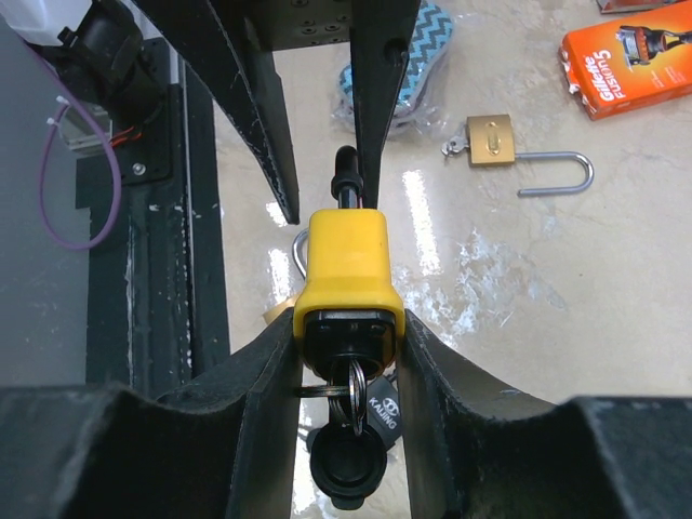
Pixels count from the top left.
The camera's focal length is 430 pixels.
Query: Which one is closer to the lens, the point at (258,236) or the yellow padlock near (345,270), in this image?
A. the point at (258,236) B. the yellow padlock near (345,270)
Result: B
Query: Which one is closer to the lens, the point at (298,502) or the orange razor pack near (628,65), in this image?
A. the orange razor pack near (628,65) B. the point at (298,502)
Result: B
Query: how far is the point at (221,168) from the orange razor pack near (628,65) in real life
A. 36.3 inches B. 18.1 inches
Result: B
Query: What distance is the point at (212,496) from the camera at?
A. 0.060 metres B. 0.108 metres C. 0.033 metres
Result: A
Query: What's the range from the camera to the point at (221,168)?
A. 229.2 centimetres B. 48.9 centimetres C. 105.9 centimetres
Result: B
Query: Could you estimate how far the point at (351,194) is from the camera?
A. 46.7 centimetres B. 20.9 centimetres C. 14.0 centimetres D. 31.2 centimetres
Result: C
